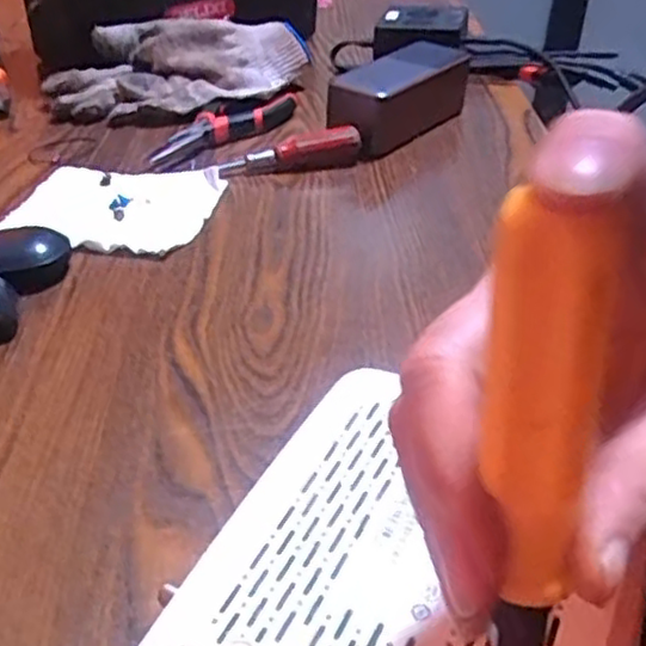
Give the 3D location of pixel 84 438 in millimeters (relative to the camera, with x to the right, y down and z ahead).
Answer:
(-107, 52, 340)

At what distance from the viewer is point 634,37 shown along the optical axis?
1.92 meters

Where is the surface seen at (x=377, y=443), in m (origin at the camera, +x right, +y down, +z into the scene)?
(0.021, 0.046, 0.300)

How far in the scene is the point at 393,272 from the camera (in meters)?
0.46

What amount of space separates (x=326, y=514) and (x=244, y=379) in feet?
0.39

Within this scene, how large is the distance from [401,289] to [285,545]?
210 millimetres

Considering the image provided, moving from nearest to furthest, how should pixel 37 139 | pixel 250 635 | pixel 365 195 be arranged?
pixel 250 635 → pixel 365 195 → pixel 37 139

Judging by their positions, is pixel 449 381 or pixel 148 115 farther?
pixel 148 115

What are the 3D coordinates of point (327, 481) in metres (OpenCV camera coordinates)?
(0.001, 0.058, 0.285)

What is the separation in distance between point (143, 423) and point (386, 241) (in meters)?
0.21

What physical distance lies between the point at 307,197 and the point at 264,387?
20.1 centimetres

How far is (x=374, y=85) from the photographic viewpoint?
1.838ft

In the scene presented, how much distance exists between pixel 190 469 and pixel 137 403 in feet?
0.16

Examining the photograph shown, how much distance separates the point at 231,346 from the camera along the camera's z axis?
397 millimetres

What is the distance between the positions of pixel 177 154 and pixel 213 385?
9.85 inches

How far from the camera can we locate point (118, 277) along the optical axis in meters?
0.45

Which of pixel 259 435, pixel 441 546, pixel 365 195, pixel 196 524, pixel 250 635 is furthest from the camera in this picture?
pixel 365 195

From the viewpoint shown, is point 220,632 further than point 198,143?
No

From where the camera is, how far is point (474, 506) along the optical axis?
148 millimetres

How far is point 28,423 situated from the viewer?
34.4 cm

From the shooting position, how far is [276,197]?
0.54m

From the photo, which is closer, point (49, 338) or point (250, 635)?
point (250, 635)

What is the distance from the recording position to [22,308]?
407 mm
